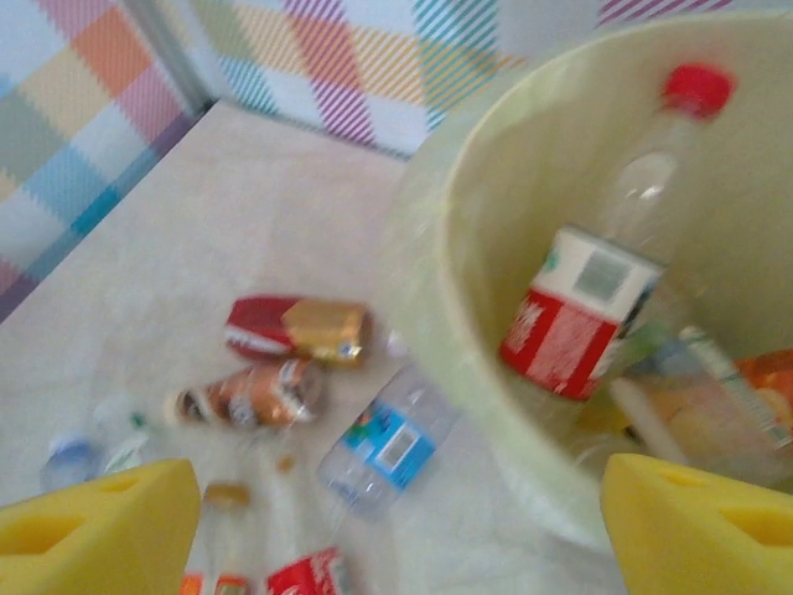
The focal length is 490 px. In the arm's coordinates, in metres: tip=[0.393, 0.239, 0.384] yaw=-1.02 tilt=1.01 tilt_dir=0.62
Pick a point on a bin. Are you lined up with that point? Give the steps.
Bin: at (454, 234)
Where the gripper would land, going straight down: (454, 570)
Error right in the image ≈ 0.018 m
Error up in the image ≈ 0.118 m
Image right, in the arm's axes = (cos(yaw), sin(yaw)) = (cos(-1.02), sin(-1.02)) = (0.523, -0.852)
Image up, in the arm's axes = (-sin(yaw), cos(yaw)) = (0.852, 0.523)
Move = error right * image right + error up * image up = 0.018 * (0.523, -0.852) + 0.118 * (0.852, 0.523) = (0.110, 0.046) m
Goal = tip + move = (0.393, 0.239) + (0.110, 0.046) = (0.503, 0.285) m
Length of the move = sqrt(0.110^2 + 0.046^2) = 0.119 m
Lined up (within 0.02 m)? 0.119 >= 0.02, so no
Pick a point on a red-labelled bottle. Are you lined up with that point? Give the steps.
Red-labelled bottle: at (584, 303)
Where the gripper would land, going straight down: (454, 570)
Error right in the image ≈ 0.088 m
Error up in the image ≈ 0.123 m
Image right, in the arm's axes = (cos(yaw), sin(yaw)) = (cos(-1.02), sin(-1.02)) = (0.523, -0.852)
Image up, in the arm's axes = (-sin(yaw), cos(yaw)) = (0.852, 0.523)
Move = error right * image right + error up * image up = 0.088 * (0.523, -0.852) + 0.123 * (0.852, 0.523) = (0.151, -0.011) m
Goal = tip + move = (0.393, 0.239) + (0.151, -0.011) = (0.544, 0.228) m
Length of the move = sqrt(0.151^2 + (-0.011)^2) = 0.151 m
Lined up (within 0.02 m)? 0.151 >= 0.02, so no
